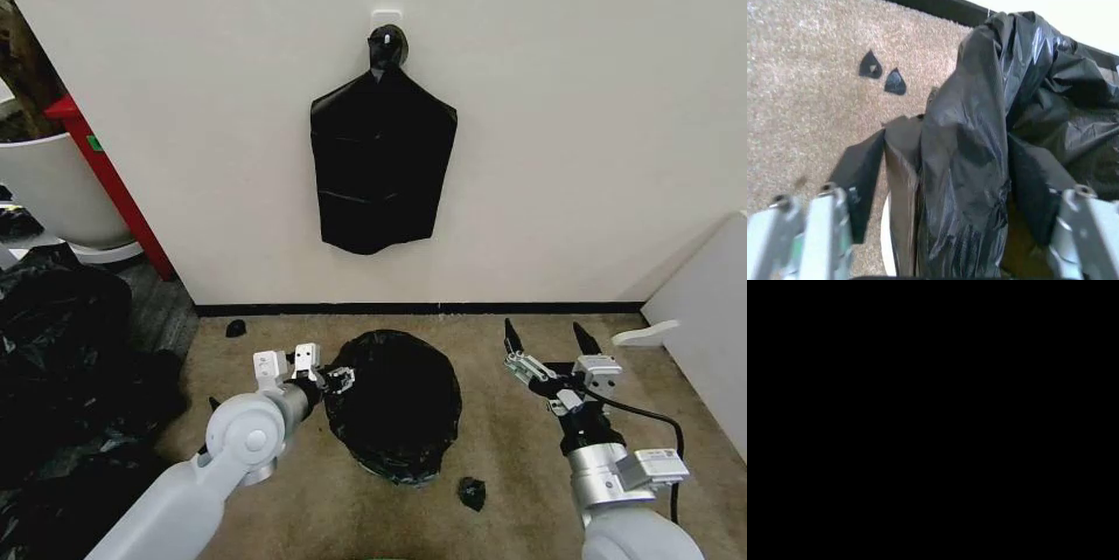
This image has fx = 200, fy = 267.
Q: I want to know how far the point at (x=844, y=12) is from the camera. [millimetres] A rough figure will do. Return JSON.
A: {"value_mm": 404}
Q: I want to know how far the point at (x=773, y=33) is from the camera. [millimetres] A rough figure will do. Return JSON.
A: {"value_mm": 338}
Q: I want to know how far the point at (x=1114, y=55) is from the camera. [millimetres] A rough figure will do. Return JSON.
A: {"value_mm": 795}
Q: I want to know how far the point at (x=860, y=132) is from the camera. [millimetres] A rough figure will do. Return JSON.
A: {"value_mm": 364}
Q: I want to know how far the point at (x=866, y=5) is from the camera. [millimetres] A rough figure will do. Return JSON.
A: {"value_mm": 431}
